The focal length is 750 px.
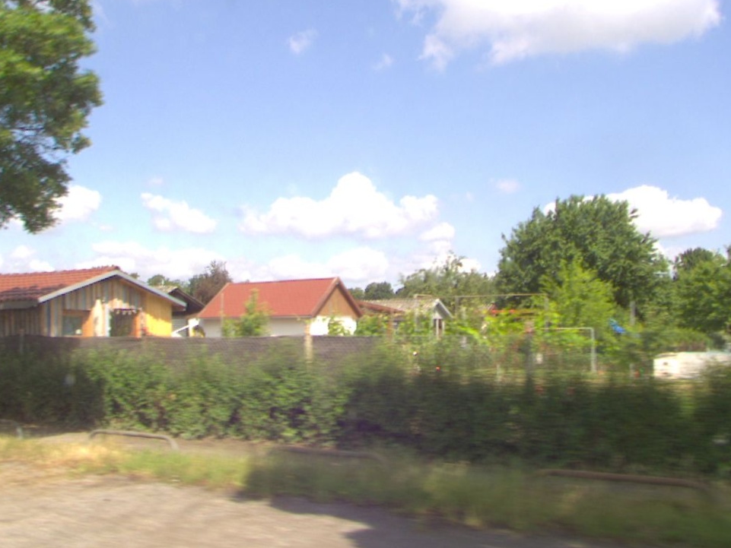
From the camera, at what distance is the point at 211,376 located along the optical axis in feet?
35.6

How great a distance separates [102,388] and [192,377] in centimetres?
187

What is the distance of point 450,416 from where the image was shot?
29.3 ft

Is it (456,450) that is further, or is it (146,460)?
(456,450)

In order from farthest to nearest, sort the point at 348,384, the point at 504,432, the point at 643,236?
the point at 643,236
the point at 348,384
the point at 504,432

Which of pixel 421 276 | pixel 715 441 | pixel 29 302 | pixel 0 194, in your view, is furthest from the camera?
pixel 421 276

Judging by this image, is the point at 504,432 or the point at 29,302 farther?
the point at 29,302

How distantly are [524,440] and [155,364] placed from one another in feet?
19.7

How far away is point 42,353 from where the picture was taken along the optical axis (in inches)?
530

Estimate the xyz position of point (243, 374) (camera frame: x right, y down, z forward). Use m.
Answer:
(-1.78, 1.41, 10.69)

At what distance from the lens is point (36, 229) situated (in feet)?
38.5

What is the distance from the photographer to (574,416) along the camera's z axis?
27.4 ft

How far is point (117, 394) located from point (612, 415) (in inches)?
290

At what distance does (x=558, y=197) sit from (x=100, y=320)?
3762 cm

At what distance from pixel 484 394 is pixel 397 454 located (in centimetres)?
173

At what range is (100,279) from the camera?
58.0ft

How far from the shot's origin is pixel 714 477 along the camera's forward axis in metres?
7.67

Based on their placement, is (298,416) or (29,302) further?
(29,302)

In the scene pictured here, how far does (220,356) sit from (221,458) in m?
3.50

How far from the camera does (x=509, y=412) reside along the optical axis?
8.59m

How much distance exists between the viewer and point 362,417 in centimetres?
944

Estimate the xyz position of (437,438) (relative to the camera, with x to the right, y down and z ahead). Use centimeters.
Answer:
(84, 189, 893)

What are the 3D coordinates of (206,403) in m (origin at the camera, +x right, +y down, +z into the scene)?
(-2.34, 1.84, 10.73)
